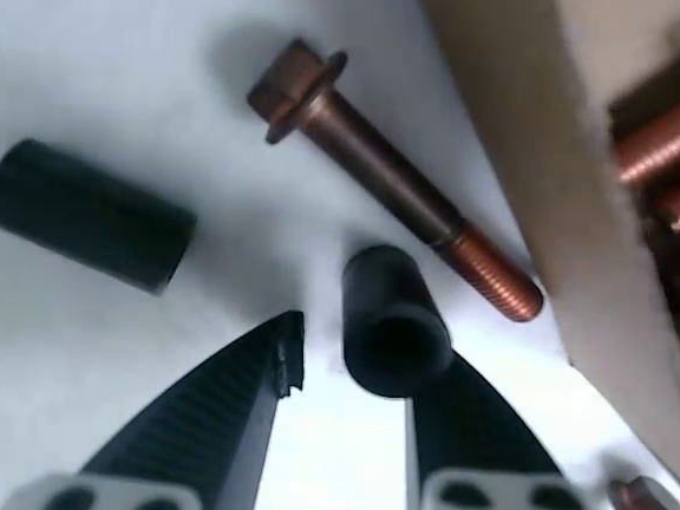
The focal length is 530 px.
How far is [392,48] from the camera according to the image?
10.8 centimetres

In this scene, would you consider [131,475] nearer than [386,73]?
Yes

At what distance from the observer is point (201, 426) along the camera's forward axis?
0.095 metres

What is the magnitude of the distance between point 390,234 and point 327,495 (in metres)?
0.081

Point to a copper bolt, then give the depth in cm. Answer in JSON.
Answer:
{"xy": [391, 190], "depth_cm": 11.2}

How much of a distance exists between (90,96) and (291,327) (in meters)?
0.067

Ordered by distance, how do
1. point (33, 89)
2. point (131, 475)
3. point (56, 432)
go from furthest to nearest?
point (56, 432) → point (33, 89) → point (131, 475)

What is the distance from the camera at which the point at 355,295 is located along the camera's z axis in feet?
0.369

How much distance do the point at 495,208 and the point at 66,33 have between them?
9.7 cm

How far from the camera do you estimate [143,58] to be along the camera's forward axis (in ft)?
0.347

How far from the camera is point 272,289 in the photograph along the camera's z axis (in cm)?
13.0

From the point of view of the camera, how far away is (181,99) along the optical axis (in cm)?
10.9

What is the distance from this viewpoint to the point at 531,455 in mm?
89

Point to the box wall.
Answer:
(517,126)

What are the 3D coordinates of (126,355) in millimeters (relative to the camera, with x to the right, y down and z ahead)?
(-54, 25, 134)

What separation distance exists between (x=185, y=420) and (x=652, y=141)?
0.109m

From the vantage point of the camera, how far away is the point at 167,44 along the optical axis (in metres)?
0.105

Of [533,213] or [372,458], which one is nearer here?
[533,213]

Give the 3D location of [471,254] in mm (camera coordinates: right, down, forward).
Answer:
(29, 0, 119)
